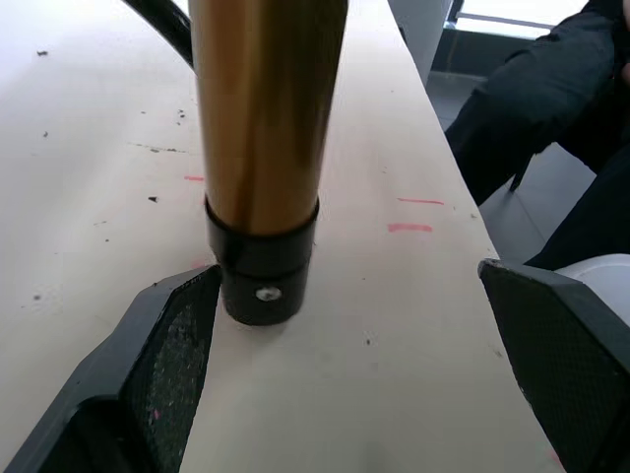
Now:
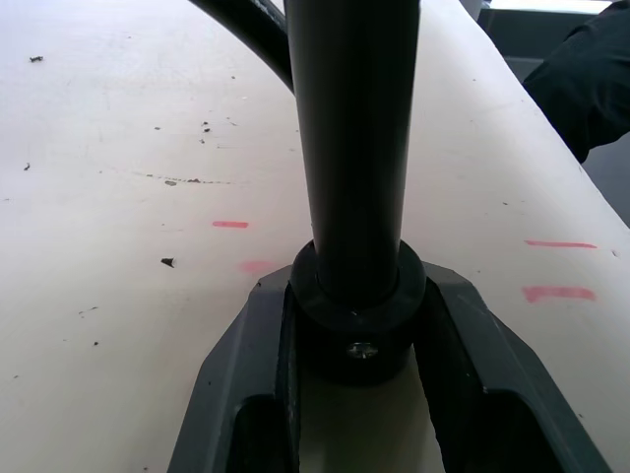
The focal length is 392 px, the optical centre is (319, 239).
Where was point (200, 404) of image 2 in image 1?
on the gripper
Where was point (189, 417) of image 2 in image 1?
on the gripper
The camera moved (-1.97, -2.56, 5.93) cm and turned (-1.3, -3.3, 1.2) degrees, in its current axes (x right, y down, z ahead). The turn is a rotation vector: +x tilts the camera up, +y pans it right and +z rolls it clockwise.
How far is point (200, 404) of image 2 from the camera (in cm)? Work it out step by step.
Same point in image 1: it moves with the camera, so can't triangulate
Estimated depth ≈ 5.9 cm
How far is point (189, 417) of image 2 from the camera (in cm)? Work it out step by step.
Same point in image 1: it moves with the camera, so can't triangulate
Estimated depth ≈ 5.8 cm
